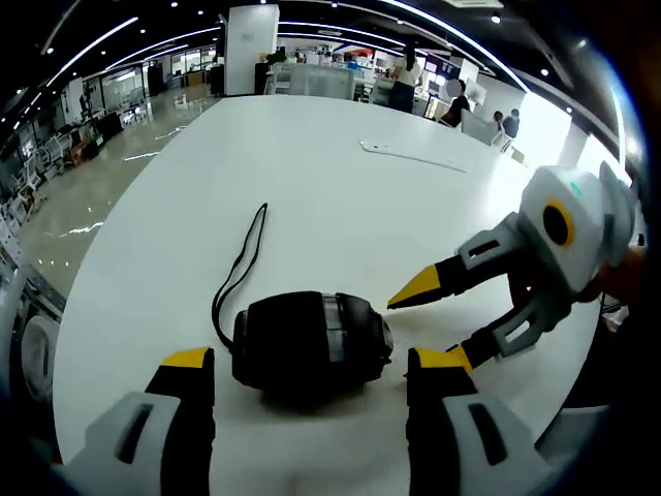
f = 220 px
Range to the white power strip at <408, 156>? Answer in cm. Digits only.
44.7

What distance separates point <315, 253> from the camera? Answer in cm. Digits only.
22.5

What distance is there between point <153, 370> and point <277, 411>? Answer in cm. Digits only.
11.0

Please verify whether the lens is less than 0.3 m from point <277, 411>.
Yep

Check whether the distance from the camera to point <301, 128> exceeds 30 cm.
Yep

